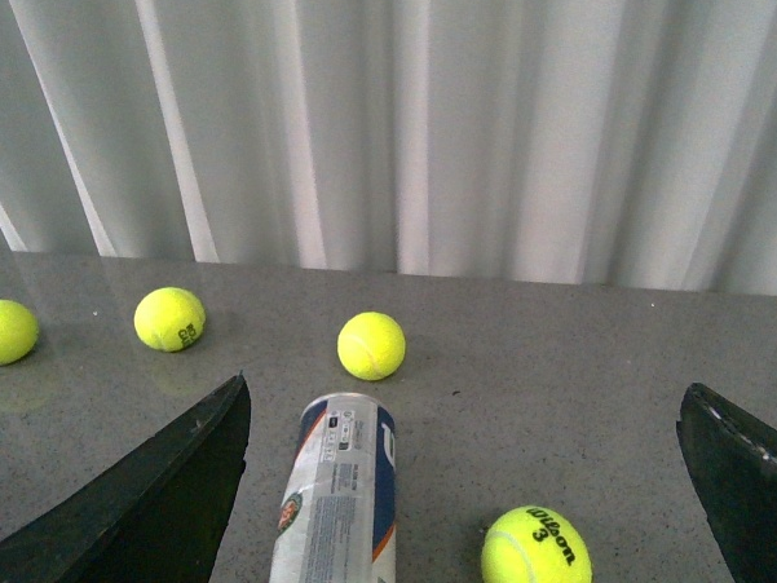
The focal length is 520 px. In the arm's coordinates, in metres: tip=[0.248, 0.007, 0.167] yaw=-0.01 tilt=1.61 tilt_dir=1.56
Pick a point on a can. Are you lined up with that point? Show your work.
Can: pixel (338, 519)
Where the gripper would land if it went straight down: below the picture
Gap right in the picture ≈ -0.059 m
Gap up in the picture ≈ 0.124 m
Picture right, in the arm's axes = (cos(yaw), sin(yaw)) = (cos(-0.01), sin(-0.01)) = (1.000, -0.010)
Picture up, in the arm's axes = (-sin(yaw), cos(yaw)) = (0.010, 1.000)
Move = gap right · picture right + gap up · picture up = -0.059 · (1.000, -0.010) + 0.124 · (0.010, 1.000) = (-0.058, 0.125) m
Goal = tip + move = (0.248, 0.007) + (-0.058, 0.125) = (0.190, 0.132) m
Length of the move = √((-0.058)² + 0.125²) = 0.138 m
Lined up (within 0.02 m)? 0.138 ≥ 0.02, so no
